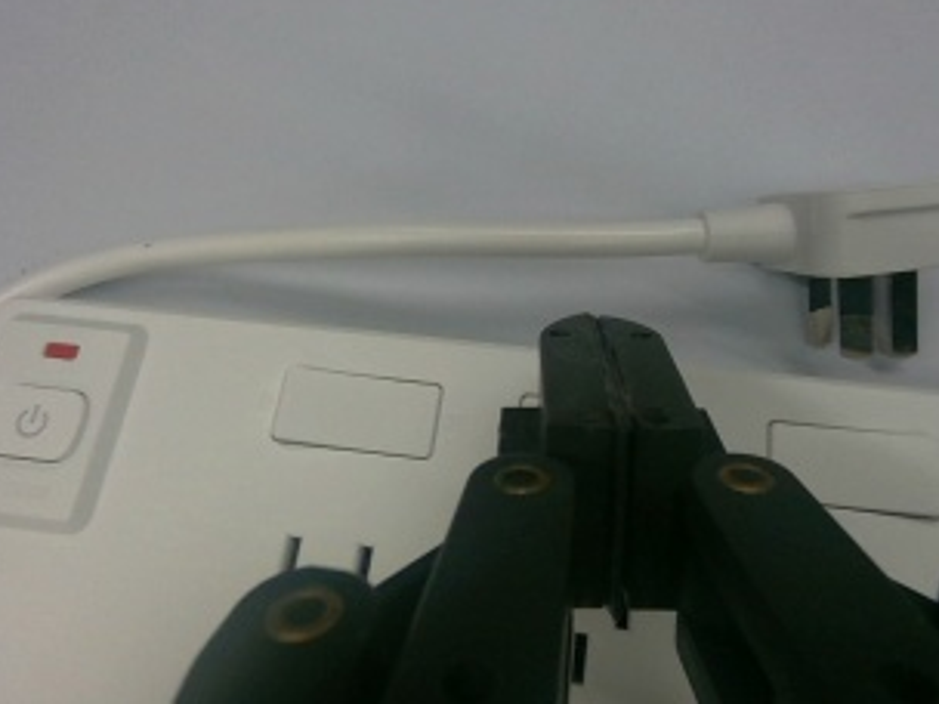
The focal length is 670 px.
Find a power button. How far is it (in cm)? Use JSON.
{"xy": [38, 415], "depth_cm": 12.2}
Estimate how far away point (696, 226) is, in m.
0.131
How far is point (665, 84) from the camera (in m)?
0.174
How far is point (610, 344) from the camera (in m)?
0.095
